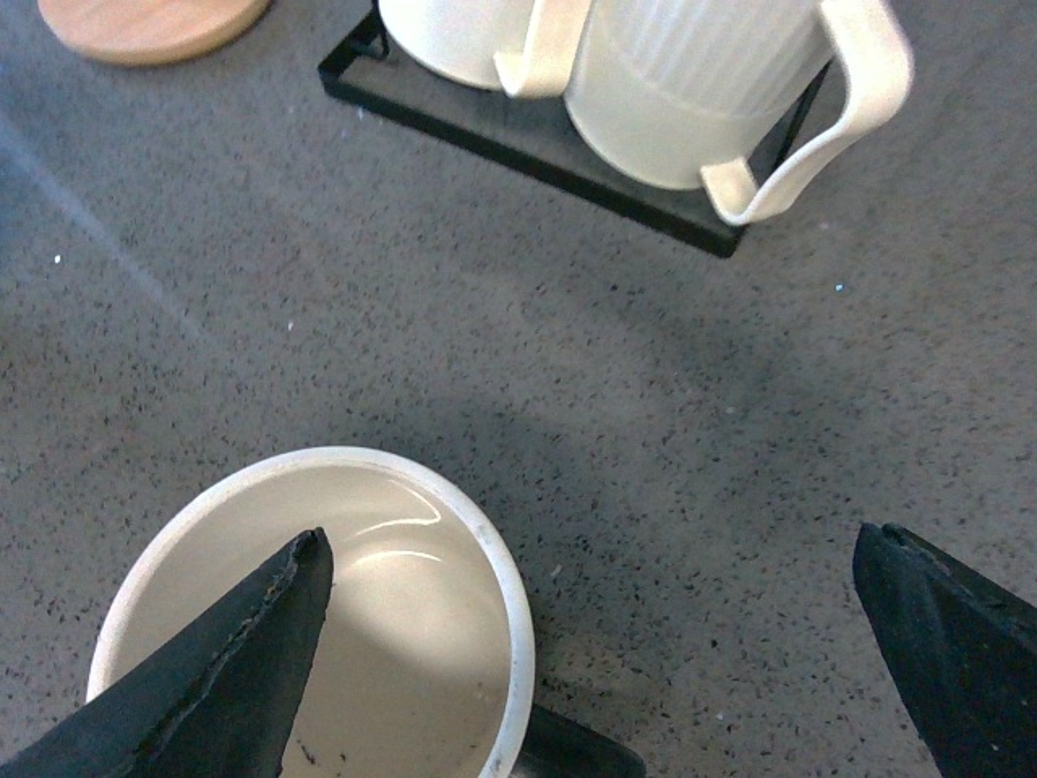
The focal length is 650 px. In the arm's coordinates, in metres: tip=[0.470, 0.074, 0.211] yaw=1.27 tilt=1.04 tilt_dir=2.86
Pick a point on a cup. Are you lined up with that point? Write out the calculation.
Cup: pixel (407, 616)
Spot straight below the gripper: (555, 661)
Gap right in the image: about -0.052 m
Gap up in the image: about 0.014 m
Image right, in the arm's axes = (cos(yaw), sin(yaw)) = (cos(1.27), sin(1.27)) = (0.296, 0.955)
Image up, in the arm's axes = (-sin(yaw), cos(yaw)) = (-0.955, 0.296)
Move = gap right * image right + gap up * image up = -0.052 * (0.296, 0.955) + 0.014 * (-0.955, 0.296) = (-0.029, -0.046) m
Target = tip + move = (0.470, 0.074) + (-0.029, -0.046) = (0.441, 0.028) m
Distance to move = sqrt((-0.029)^2 + (-0.046)^2) = 0.054 m
Lined up (within 0.02 m)? 0.054 >= 0.02, so no
